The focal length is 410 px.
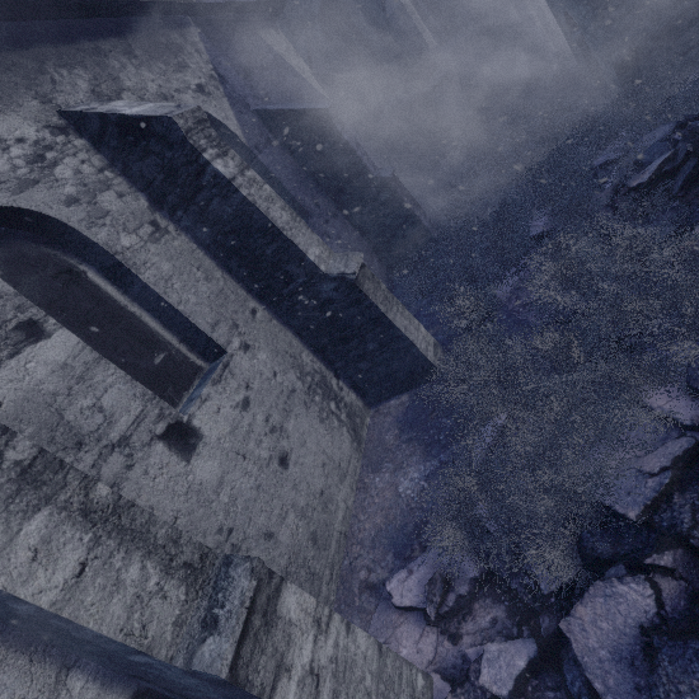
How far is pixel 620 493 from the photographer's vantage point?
130 inches

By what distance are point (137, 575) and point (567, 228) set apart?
6.72m

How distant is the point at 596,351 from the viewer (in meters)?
4.46

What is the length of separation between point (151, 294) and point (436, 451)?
13.3 feet

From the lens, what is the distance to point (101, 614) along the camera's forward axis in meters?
2.15

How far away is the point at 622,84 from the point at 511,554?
884 centimetres

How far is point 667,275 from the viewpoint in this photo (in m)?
4.37

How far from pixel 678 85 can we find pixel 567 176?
2.32 meters

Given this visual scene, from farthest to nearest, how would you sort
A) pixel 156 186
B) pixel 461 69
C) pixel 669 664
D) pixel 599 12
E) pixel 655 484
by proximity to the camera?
1. pixel 461 69
2. pixel 599 12
3. pixel 156 186
4. pixel 655 484
5. pixel 669 664

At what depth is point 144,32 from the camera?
256 inches

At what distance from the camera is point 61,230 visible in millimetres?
4202

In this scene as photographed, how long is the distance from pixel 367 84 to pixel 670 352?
13965 mm

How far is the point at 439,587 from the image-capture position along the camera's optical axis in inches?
155

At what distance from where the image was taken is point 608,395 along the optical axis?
3997mm

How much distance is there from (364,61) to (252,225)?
1208cm

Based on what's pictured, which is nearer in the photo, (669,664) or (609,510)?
(669,664)

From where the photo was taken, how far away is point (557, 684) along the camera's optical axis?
9.84 ft

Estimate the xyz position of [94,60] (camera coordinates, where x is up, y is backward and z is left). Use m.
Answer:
(4.11, -5.37, 3.62)

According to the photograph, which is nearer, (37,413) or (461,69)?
(37,413)

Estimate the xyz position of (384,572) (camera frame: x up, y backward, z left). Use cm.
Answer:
(-247, -469, -37)

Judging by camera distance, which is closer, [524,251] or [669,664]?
[669,664]

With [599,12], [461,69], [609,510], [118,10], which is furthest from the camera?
[461,69]

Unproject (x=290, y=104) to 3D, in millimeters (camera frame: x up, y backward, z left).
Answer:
(5242, -8364, 1278)
